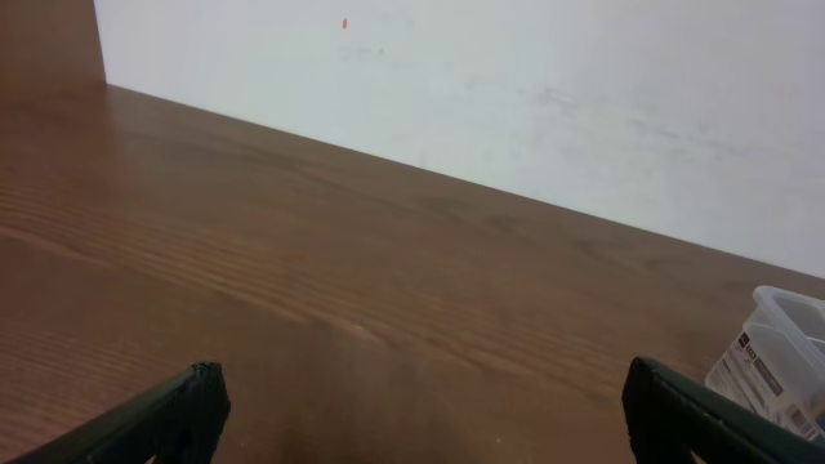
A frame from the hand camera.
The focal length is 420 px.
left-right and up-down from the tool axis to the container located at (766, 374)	Right 25.3 cm; down 15.1 cm.
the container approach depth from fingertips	15.3 cm.
